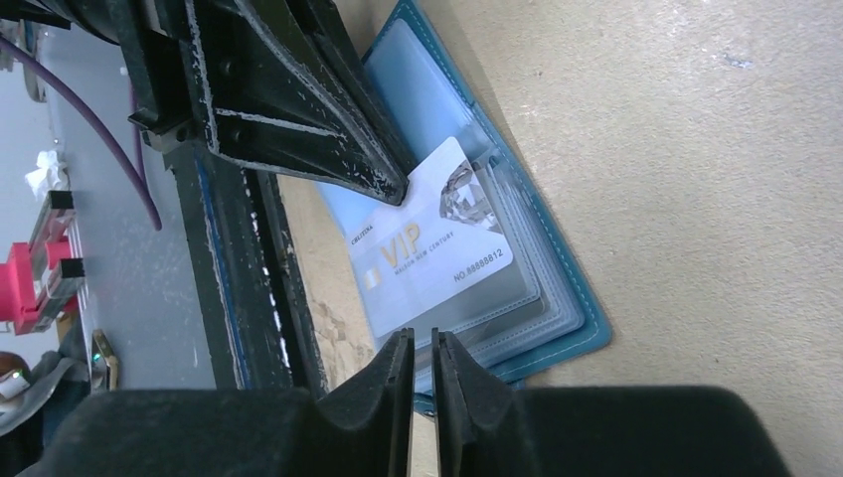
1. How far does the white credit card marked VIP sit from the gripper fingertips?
4.8 centimeters
